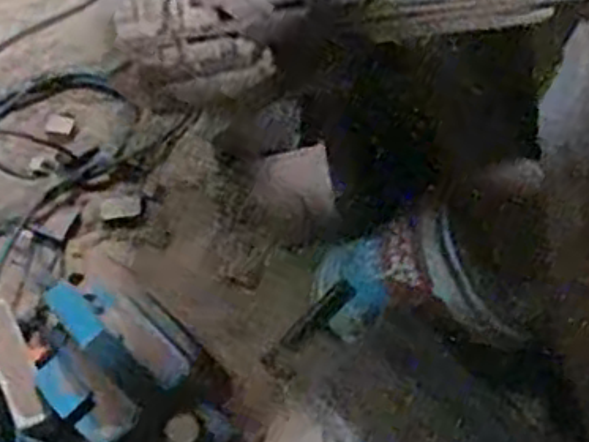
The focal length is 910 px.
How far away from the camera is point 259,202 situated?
1.079m

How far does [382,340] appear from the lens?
0.861 m

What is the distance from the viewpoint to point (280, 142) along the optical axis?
1.070 meters

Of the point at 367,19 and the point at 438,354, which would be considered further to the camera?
the point at 438,354

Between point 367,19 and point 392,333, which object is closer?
point 367,19

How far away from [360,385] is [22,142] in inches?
22.25

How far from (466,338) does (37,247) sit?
55.9 cm

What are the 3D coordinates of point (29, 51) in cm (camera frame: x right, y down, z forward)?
(-34.2, -22.0, 126.0)

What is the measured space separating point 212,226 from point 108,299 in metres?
0.146

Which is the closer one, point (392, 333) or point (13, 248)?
point (392, 333)

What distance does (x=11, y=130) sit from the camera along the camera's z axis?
118.0 cm

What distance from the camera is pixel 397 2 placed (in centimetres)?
42.3

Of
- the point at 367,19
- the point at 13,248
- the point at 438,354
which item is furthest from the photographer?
the point at 13,248

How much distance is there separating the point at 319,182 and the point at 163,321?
0.235m

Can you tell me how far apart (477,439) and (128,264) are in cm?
48.2

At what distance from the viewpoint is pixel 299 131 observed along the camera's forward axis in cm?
105.2

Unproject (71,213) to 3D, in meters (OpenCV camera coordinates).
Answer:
(-0.265, -0.007, 1.141)

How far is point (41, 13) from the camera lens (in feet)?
4.258

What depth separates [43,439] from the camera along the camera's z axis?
36.73 inches

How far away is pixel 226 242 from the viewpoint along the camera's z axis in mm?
1083

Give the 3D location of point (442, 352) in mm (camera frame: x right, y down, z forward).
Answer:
(139, 123, 839)

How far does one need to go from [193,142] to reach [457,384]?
45.7cm

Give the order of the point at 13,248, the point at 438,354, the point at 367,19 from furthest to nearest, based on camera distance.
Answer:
1. the point at 13,248
2. the point at 438,354
3. the point at 367,19
